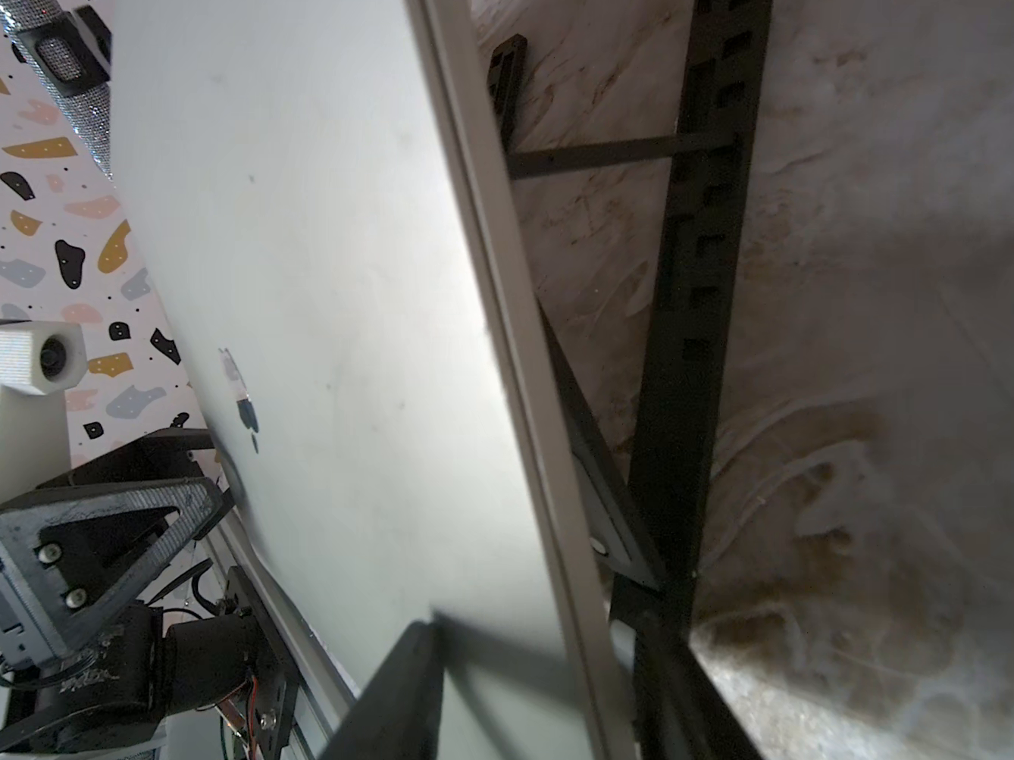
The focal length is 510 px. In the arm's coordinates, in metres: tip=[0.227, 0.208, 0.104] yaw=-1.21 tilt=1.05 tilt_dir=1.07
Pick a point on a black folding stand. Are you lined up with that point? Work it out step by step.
Black folding stand: at (703, 217)
Going straight down, the gripper lands at: (544, 643)
Offset right in the image ≈ -0.004 m
Offset up in the image ≈ 0.113 m
Image right, in the arm's axes = (cos(yaw), sin(yaw)) = (cos(-1.21), sin(-1.21)) = (0.353, -0.936)
Image up, in the arm's axes = (-sin(yaw), cos(yaw)) = (0.936, 0.353)
Move = offset right × image right + offset up × image up = -0.004 × (0.353, -0.936) + 0.113 × (0.936, 0.353) = (0.104, 0.044) m
Goal = tip + move = (0.227, 0.208) + (0.104, 0.044) = (0.331, 0.252) m
Length of the move = √(0.104² + 0.044²) = 0.113 m
Lined up (within 0.02 m)? 0.113 ≥ 0.02, so no
